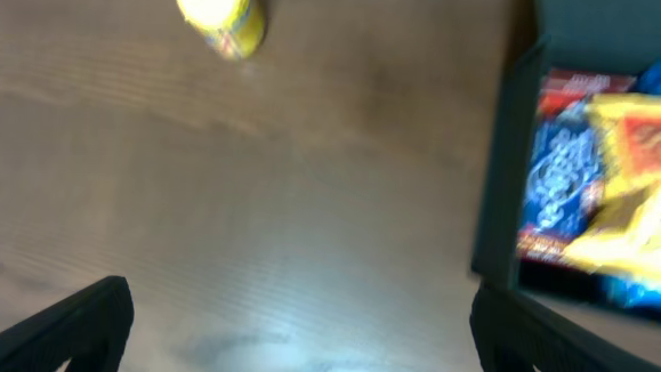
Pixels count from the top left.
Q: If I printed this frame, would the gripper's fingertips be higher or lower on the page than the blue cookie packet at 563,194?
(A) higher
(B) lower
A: (B)
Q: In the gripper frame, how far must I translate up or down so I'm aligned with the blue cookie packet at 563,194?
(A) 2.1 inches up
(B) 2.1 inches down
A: (B)
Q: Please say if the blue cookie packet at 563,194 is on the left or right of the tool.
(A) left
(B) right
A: (B)
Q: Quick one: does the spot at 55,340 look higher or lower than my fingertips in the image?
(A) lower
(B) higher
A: (A)
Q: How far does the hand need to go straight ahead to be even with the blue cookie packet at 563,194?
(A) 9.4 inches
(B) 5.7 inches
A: (B)
